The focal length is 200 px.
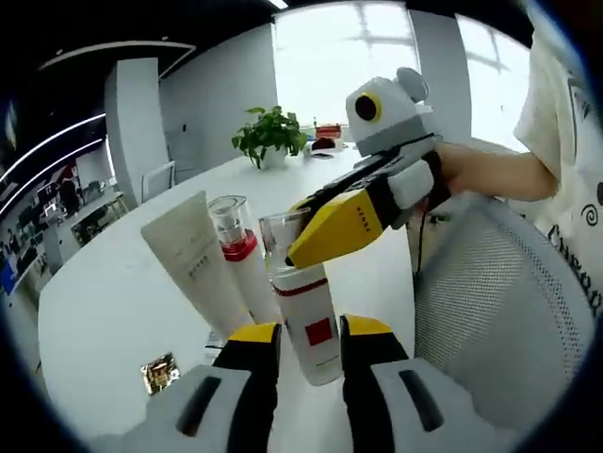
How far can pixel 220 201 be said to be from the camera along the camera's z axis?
0.171m

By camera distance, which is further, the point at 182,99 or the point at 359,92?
the point at 182,99

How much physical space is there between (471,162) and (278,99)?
252.3cm

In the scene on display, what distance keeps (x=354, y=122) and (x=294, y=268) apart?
5.62 inches

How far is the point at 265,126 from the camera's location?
0.840m

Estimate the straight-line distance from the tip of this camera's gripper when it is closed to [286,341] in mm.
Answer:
125

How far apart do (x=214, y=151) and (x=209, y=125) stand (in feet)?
1.391

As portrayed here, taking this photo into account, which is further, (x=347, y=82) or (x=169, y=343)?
(x=347, y=82)

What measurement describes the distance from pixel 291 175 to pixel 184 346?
29.79 inches

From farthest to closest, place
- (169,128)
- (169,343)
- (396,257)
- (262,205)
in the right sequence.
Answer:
(169,128) > (262,205) > (396,257) > (169,343)

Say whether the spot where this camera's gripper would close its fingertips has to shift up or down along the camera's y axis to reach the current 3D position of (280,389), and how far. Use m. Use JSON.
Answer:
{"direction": "down", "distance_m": 0.121}

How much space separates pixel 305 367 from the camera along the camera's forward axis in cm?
10.4

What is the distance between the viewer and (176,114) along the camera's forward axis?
2435 millimetres

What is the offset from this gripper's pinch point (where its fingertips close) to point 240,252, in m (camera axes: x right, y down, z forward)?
(-0.055, -0.027, 0.042)

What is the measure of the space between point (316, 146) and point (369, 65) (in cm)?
144.6

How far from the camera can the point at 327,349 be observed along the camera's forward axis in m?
0.103

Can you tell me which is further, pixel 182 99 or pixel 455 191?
pixel 182 99

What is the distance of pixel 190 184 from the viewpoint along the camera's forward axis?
3.124ft

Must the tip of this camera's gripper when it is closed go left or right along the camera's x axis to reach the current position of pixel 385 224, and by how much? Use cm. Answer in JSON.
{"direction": "right", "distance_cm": 4.4}

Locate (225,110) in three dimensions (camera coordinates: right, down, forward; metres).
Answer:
(-1.125, -1.600, 2.282)

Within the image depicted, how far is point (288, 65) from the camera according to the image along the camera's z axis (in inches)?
73.66

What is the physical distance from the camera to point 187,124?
8.162 feet

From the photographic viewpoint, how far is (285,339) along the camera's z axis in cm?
21.3

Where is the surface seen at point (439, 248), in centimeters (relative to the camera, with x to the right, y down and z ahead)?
(20.2, 3.5, 25.1)

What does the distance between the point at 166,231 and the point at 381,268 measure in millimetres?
298

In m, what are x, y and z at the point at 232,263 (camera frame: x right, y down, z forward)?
(-0.065, 0.033, 0.165)

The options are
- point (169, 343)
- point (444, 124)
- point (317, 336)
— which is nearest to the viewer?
point (317, 336)
